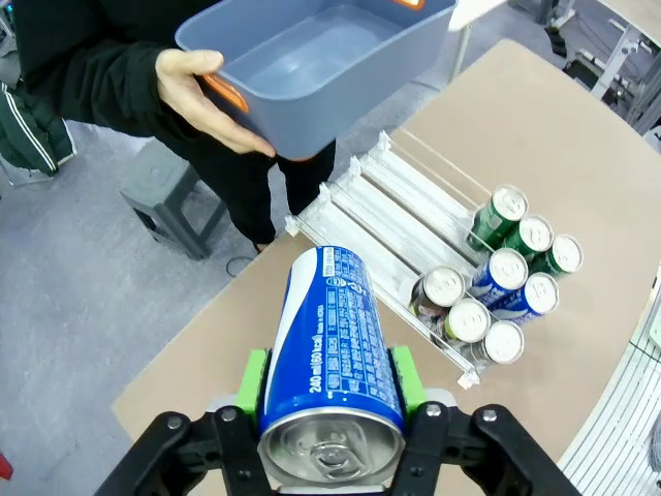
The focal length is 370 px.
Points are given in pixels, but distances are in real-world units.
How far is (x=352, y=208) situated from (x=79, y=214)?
1732mm

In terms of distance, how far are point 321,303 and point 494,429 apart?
81 mm

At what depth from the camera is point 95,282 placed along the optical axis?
151.2 cm

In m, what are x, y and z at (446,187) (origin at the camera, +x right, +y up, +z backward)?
(0.200, 0.108, -0.619)

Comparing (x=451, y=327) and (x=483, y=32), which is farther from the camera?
(x=483, y=32)

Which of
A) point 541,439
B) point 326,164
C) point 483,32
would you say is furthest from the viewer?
point 483,32

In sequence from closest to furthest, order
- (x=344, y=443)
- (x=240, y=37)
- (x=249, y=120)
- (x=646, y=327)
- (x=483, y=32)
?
(x=344, y=443) < (x=249, y=120) < (x=240, y=37) < (x=646, y=327) < (x=483, y=32)

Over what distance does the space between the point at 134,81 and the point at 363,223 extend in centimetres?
39.7

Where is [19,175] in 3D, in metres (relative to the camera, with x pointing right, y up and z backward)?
(-2.008, 0.480, -1.737)

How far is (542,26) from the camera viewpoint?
210.8cm

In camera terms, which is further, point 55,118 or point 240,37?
point 55,118

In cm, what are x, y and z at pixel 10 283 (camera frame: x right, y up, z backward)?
(-180.2, -18.9, -151.3)

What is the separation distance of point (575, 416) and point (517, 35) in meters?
2.527

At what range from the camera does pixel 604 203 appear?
1.965 feet

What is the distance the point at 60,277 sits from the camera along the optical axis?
1.524 meters

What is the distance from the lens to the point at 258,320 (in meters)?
0.552

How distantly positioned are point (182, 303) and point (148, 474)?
1.533 metres

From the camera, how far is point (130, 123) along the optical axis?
1.303 feet

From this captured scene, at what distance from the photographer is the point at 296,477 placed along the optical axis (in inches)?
4.12

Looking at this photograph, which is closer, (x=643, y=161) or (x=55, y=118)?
(x=643, y=161)

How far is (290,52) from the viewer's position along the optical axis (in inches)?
16.70

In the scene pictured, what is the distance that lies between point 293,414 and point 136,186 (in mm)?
1335

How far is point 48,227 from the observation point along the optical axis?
1.628 metres
